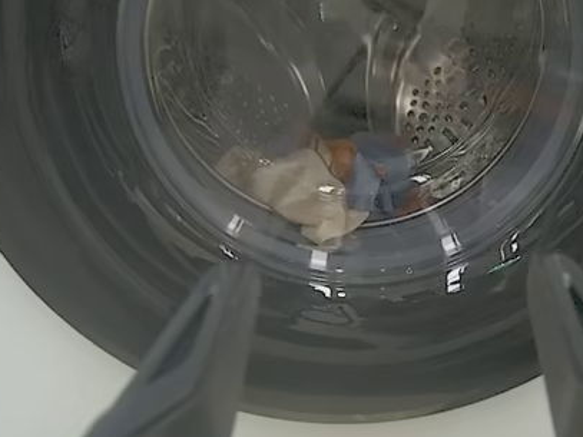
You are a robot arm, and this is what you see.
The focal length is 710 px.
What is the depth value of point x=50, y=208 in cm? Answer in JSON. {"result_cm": 42.0}
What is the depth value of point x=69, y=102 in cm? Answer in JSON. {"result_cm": 41.0}
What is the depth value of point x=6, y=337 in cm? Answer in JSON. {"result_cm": 48.3}
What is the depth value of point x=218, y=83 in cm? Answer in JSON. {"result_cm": 45.1}
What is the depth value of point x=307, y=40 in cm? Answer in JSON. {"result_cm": 44.6}
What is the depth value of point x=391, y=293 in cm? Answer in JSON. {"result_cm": 47.0}
